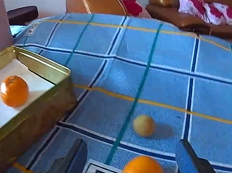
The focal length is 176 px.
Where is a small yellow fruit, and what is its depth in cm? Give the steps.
Location: (143, 125)
Opposite edges: (143, 114), (143, 137)
Size in pixels = 137 - 114 = 23 px
Physical size ~ 2.7 cm
Depth = focal length * physical size / size in pixels = 176 * 2.7 / 23 = 20.7 cm
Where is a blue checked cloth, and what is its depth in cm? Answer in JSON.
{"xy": [214, 83], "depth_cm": 27.1}
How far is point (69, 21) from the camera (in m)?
0.365
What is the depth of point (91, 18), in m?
0.363
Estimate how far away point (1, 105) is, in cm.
22.1
